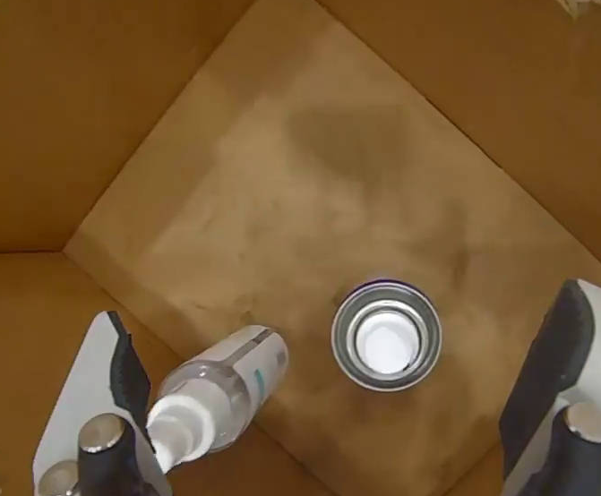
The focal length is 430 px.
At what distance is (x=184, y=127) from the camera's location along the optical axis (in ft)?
0.90

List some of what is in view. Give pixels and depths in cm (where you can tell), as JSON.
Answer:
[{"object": "clear spray bottle", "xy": [229, 382]}, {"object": "upright spray can", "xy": [384, 347]}, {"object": "box", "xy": [599, 154], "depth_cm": 15.2}]

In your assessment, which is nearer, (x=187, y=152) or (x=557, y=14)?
(x=557, y=14)

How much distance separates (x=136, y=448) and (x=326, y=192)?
198 millimetres

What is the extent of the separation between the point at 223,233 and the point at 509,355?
19.0 centimetres

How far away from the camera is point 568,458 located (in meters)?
0.06

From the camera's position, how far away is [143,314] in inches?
11.23

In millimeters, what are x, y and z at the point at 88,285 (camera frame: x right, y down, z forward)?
(-129, 25, 281)

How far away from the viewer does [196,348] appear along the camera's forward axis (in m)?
0.28

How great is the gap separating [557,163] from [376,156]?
0.337ft

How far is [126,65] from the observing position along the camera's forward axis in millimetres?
233

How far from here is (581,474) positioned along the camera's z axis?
0.06 m

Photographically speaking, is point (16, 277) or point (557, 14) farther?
point (16, 277)

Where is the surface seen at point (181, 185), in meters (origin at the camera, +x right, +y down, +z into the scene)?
(-0.072, -0.036, 0.278)

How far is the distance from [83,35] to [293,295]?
168 mm

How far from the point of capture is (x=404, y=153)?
0.827ft

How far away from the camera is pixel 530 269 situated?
0.789ft
